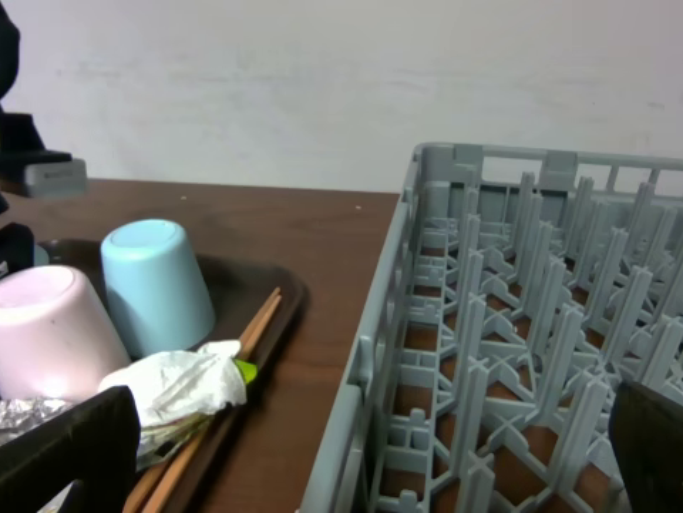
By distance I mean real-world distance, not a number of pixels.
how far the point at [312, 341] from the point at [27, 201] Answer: 18.0 inches
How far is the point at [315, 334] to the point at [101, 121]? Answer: 17.7 inches
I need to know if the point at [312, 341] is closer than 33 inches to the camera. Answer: yep
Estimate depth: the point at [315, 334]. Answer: 14.7 inches
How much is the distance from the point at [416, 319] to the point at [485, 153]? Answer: 7.9 inches
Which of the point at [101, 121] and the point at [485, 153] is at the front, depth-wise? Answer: the point at [485, 153]
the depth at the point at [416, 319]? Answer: 14.6 inches
